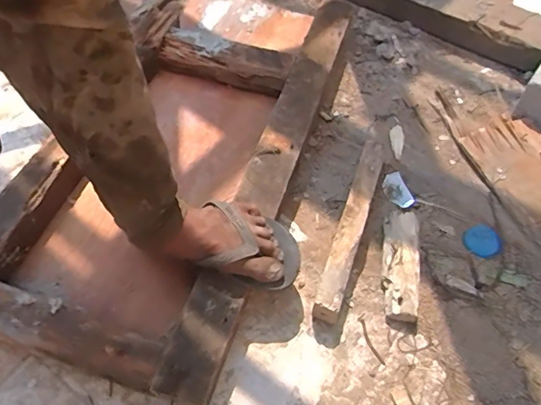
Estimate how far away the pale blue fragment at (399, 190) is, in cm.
80.5
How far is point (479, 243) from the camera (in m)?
0.735
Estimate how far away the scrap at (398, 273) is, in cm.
70.0
